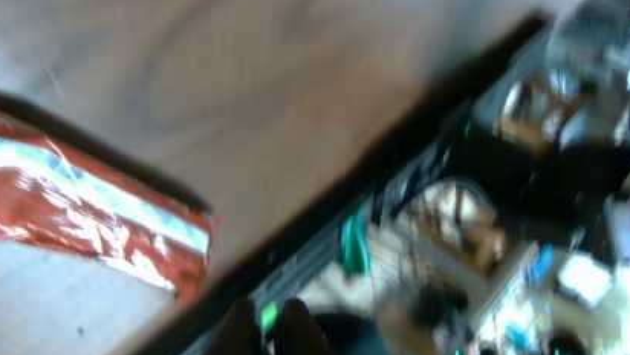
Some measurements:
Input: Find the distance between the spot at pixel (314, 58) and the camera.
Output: 11 in
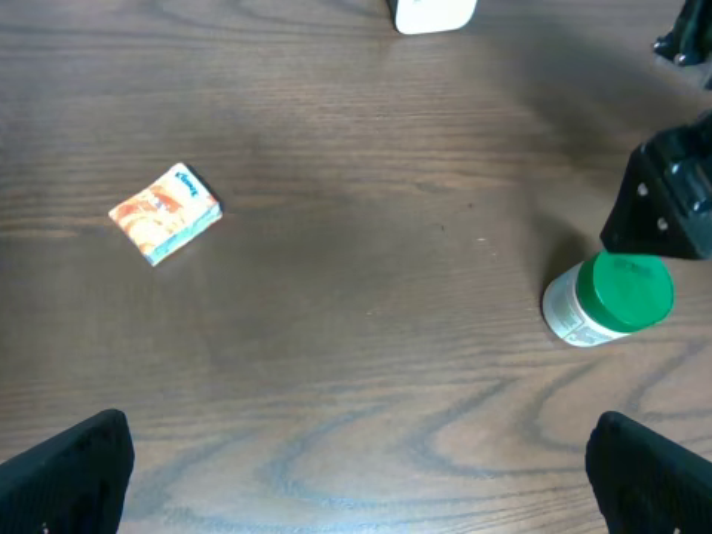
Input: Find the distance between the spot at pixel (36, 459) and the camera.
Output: 3 in
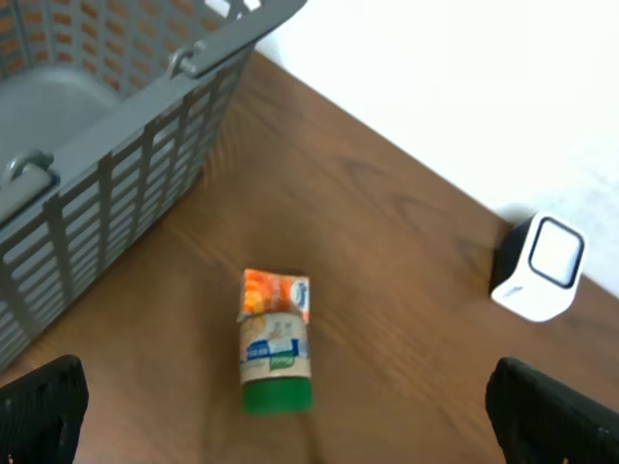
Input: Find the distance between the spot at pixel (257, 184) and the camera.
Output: 21 in
